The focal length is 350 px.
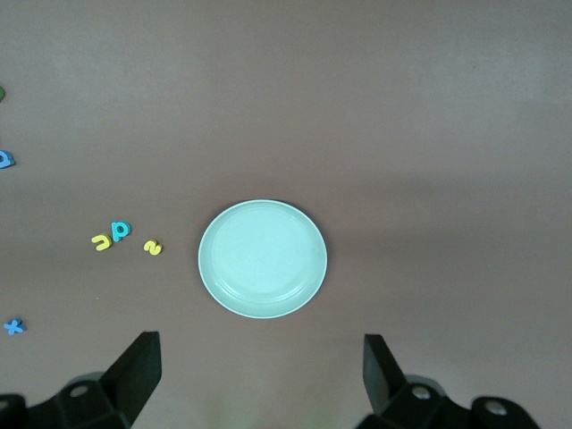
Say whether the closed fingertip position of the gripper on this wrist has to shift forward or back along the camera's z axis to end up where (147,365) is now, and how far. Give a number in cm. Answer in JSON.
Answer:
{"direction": "back", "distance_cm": 2.7}

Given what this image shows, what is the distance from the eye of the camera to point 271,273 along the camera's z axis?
1.845 feet

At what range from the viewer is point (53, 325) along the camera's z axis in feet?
1.906

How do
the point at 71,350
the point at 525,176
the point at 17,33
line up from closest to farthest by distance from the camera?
1. the point at 17,33
2. the point at 525,176
3. the point at 71,350

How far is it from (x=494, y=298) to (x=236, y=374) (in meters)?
0.473

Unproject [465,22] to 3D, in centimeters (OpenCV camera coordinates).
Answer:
(24.4, -26.6, 47.1)

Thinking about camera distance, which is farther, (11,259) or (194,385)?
(194,385)

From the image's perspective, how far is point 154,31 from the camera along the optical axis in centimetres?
46.1

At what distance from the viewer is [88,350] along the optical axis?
597 mm

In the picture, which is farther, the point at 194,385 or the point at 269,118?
the point at 194,385

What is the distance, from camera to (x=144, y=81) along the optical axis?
0.478 m

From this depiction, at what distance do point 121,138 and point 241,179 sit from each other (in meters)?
0.182

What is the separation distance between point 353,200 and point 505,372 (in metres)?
0.450

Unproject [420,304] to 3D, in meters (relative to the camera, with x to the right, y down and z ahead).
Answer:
(0.227, 0.152, 0.592)

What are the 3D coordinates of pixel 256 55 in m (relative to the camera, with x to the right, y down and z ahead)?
(-0.043, -0.220, 0.474)

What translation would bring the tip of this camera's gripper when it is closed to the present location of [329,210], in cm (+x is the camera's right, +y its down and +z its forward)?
(7.5, -6.8, 37.6)

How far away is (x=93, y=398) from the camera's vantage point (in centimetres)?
10.3

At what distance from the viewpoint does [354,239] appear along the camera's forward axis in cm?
55.5

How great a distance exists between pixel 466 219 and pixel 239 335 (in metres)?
0.424

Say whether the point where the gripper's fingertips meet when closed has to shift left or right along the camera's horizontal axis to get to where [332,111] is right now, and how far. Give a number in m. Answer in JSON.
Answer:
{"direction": "right", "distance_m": 0.074}

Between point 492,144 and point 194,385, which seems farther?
point 194,385

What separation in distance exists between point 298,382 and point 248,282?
0.731 feet

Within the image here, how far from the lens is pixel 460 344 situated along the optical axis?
2.024 feet

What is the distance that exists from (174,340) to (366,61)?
54.4 centimetres

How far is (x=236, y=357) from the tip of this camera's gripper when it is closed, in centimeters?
49.3

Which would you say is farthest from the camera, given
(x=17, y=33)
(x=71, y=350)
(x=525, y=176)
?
(x=71, y=350)

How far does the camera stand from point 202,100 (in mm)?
488
